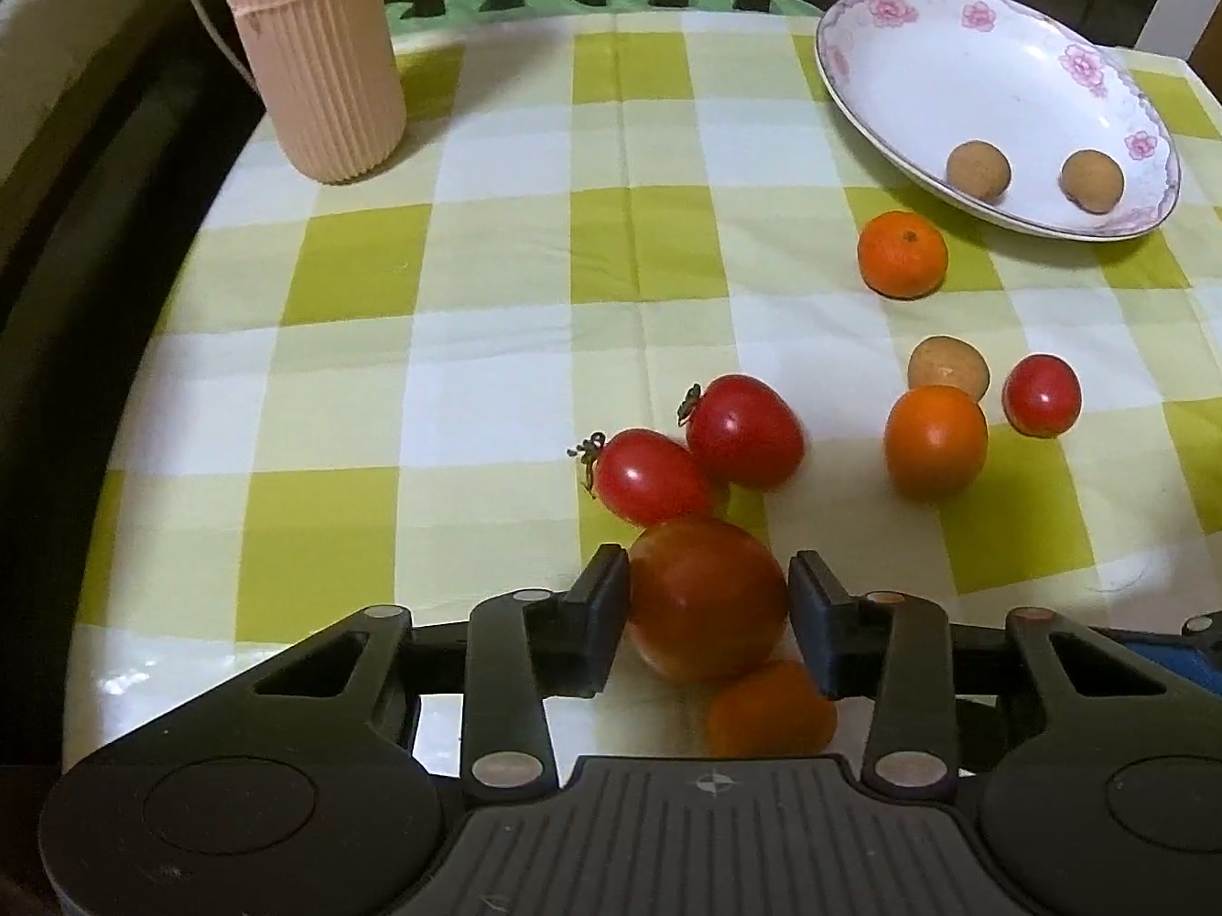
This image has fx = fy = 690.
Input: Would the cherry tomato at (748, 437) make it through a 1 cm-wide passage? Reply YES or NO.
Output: NO.
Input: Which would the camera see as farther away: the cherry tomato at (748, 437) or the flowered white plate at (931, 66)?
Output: flowered white plate
